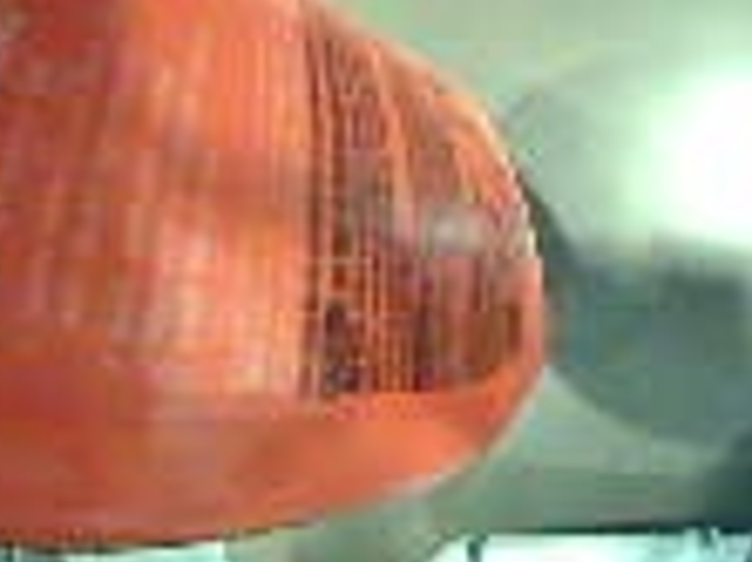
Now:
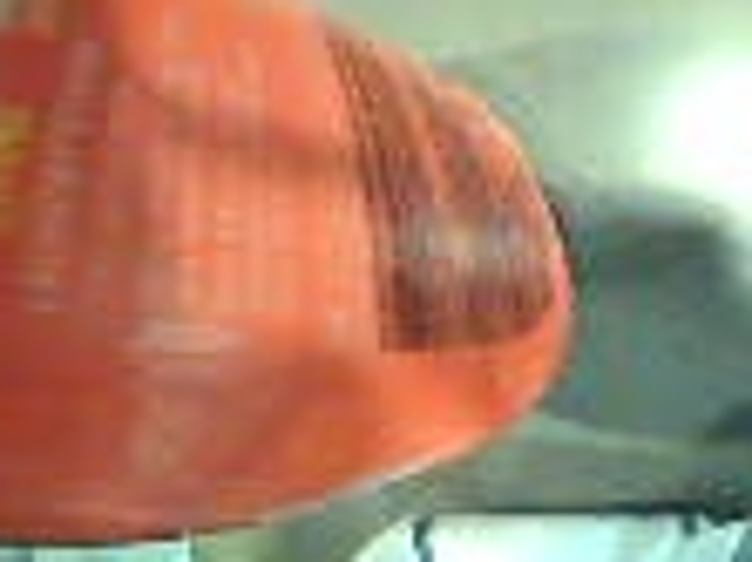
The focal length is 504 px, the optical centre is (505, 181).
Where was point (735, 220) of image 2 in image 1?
[732, 255]
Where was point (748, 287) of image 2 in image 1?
[746, 315]
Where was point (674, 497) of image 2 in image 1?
[687, 515]
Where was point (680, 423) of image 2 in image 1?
[686, 447]
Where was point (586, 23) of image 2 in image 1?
[595, 70]
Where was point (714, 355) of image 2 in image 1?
[718, 383]
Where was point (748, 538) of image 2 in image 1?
out of view
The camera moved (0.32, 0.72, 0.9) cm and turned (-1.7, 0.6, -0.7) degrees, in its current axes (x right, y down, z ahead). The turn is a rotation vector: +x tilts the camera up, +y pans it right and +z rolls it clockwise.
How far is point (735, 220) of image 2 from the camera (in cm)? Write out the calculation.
In image 1: (732, 255)
Lens distortion: too large to triangulate
Depth ≈ 10.7 cm
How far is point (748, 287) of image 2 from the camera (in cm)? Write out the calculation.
In image 1: (746, 315)
Lens distortion: too large to triangulate
Depth ≈ 10.2 cm
